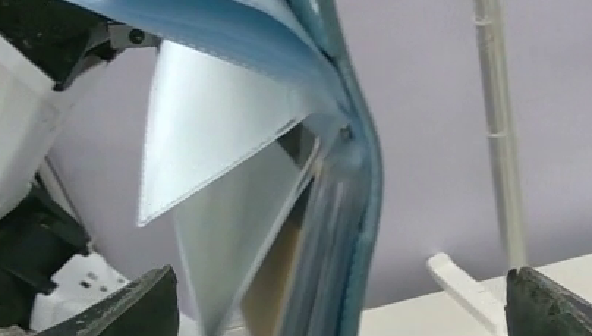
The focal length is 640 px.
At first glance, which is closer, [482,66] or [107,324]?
[107,324]

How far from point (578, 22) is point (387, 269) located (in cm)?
37.9

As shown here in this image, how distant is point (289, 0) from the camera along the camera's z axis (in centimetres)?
13.6

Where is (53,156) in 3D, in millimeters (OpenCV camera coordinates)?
(-284, -12, 775)

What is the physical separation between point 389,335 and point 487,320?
0.120 meters

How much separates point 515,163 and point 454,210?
235mm

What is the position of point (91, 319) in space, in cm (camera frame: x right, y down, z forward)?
(-3.5, 2.6, 11.0)

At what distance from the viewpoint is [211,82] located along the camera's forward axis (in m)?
0.142

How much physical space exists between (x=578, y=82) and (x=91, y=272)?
0.558 metres

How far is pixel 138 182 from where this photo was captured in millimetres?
787

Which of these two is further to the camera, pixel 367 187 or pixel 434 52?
pixel 434 52

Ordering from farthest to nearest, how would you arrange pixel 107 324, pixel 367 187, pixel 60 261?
pixel 60 261, pixel 367 187, pixel 107 324

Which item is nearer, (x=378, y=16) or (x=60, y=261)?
(x=60, y=261)

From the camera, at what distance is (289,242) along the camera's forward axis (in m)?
0.147

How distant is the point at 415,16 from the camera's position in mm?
690

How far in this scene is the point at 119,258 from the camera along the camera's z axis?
0.834 m

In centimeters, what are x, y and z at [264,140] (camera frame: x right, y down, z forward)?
(-0.6, -0.6, 13.5)

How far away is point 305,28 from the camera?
0.132 metres

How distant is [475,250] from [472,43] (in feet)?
0.897

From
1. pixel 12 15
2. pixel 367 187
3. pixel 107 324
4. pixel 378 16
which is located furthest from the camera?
pixel 378 16

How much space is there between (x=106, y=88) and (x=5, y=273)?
306mm

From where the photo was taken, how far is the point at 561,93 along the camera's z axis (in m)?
0.718

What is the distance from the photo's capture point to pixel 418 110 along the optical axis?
0.735 m
